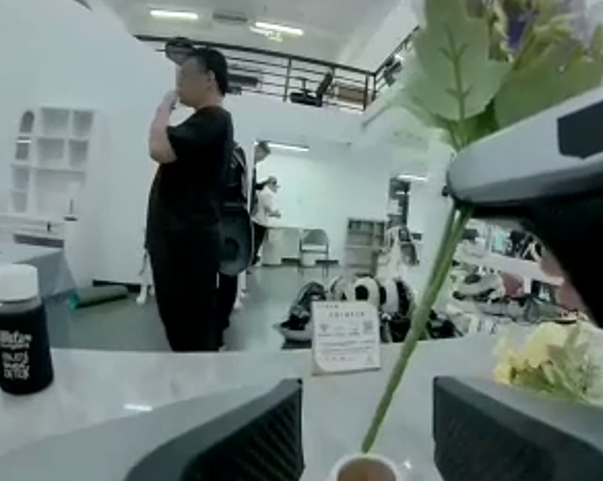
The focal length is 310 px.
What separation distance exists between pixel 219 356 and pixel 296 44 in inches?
333.68

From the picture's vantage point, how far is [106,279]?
312.1cm

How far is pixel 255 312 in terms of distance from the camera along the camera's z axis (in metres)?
3.111

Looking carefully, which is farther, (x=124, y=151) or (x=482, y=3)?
(x=124, y=151)

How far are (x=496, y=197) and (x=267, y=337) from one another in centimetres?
257.5

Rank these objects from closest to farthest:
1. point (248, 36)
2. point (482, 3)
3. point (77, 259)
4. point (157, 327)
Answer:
point (482, 3)
point (157, 327)
point (77, 259)
point (248, 36)

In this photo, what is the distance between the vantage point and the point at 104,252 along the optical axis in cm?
310.4

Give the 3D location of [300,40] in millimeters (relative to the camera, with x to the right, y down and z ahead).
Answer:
(-194, -5084, 7167)

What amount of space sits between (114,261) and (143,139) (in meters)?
1.294

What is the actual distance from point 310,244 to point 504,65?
5048 millimetres

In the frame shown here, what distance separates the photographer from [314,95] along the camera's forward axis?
5.294 m

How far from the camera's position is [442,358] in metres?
0.540

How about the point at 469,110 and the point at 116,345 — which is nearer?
the point at 469,110

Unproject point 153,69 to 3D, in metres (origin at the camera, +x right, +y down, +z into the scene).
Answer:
(-1.717, -1.870, 3.179)

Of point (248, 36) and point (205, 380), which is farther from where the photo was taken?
point (248, 36)

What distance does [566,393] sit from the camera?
287 millimetres

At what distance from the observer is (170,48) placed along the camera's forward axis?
15.231ft

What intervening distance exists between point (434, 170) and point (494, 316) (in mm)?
1532

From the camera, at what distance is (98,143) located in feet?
9.918

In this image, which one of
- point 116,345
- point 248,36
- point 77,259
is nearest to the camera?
point 116,345

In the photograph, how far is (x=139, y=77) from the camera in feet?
10.272

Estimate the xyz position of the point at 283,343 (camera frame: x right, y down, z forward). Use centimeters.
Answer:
(-15.0, 79.9, 239.9)

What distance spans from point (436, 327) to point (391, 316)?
414mm
